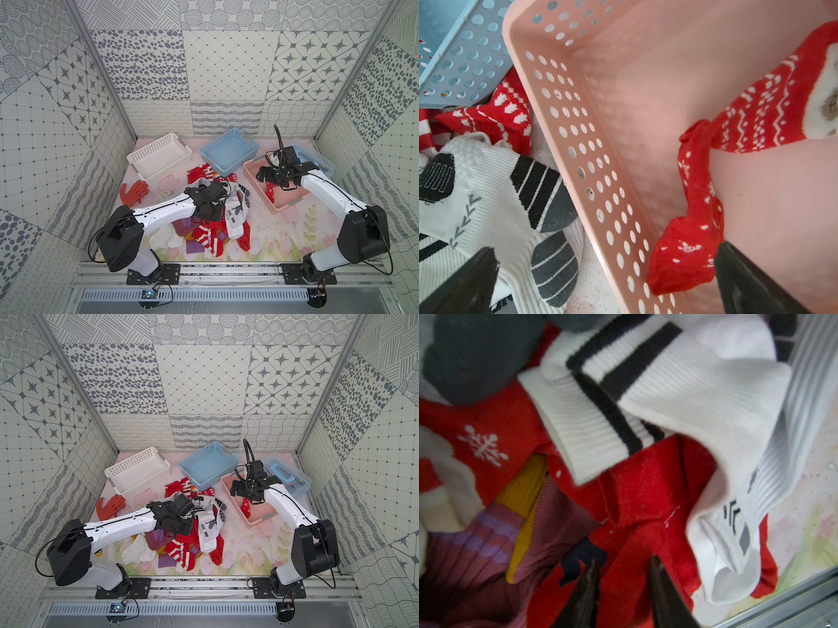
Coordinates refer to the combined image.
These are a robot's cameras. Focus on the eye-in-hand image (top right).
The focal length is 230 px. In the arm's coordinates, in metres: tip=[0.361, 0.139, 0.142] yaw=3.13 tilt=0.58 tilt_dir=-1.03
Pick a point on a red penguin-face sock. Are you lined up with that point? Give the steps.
Red penguin-face sock: at (775, 119)
Spot straight below the gripper: (647, 191)
Error right in the picture ~ 0.089 m
Error up in the picture ~ 0.058 m
Picture right, in the arm's axes = (cos(yaw), sin(yaw)) = (cos(3.13), sin(3.13)) = (-1.000, 0.012)
Picture up, in the arm's axes = (-sin(yaw), cos(yaw)) = (-0.012, -1.000)
Move = error right * picture right + error up * picture up = 0.089 * (-1.000, 0.012) + 0.058 * (-0.012, -1.000) = (-0.090, -0.057) m
New position = tip + move = (0.361, 0.139) + (-0.090, -0.057) = (0.271, 0.082) m
Distance to move = sqrt((-0.090)**2 + (-0.057)**2) = 0.107 m
Lined up (within 0.02 m)? 0.107 >= 0.02, so no
